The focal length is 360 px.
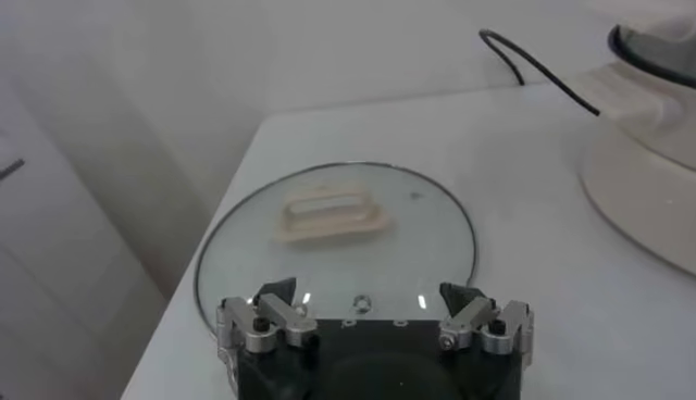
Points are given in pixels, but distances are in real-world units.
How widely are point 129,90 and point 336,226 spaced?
1.695ft

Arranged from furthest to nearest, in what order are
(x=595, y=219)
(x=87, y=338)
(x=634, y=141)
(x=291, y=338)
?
(x=87, y=338) → (x=595, y=219) → (x=634, y=141) → (x=291, y=338)

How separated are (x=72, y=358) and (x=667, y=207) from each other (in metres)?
0.751

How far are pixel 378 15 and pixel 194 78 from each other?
0.326 meters

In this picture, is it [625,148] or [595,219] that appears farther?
[595,219]

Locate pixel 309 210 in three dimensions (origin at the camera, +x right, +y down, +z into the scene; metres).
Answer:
(-0.039, 0.008, 0.345)

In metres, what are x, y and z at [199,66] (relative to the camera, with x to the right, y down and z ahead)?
(-0.252, -0.226, 0.597)

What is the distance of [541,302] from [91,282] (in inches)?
25.52

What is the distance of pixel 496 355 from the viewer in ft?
0.467

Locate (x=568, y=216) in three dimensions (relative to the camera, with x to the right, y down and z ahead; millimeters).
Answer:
(221, 15, 360)

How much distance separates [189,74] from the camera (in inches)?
23.82

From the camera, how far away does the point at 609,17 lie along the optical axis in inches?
9.72

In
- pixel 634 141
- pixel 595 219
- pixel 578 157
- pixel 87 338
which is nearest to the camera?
pixel 634 141

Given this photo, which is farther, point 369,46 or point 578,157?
point 369,46

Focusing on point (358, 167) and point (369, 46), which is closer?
point (358, 167)

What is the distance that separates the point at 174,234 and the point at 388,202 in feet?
2.132

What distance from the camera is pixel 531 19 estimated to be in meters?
0.548

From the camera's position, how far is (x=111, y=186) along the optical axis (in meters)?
0.758

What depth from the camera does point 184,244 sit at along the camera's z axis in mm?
876

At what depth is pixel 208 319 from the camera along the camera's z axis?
31.1 cm

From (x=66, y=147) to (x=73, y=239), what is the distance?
10.05 inches

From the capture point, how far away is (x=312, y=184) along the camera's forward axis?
17.69 inches

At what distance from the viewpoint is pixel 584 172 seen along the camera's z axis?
387mm
